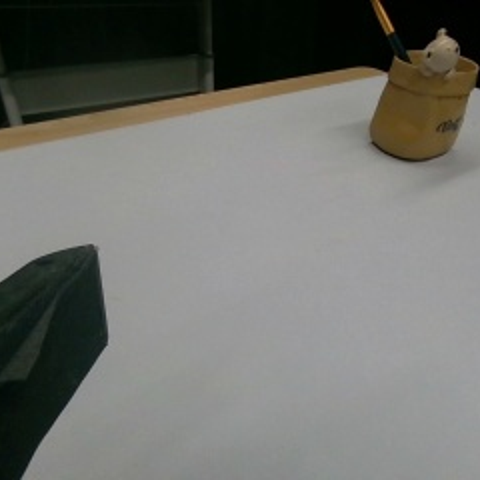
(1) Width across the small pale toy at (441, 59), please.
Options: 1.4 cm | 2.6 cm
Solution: 2.6 cm
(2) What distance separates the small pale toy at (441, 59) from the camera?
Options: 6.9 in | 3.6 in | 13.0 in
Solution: 13.0 in
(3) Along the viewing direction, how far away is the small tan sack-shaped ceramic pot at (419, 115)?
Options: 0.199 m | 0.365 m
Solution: 0.365 m
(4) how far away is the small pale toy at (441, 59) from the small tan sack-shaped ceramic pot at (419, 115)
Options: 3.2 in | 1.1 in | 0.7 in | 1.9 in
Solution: 1.9 in
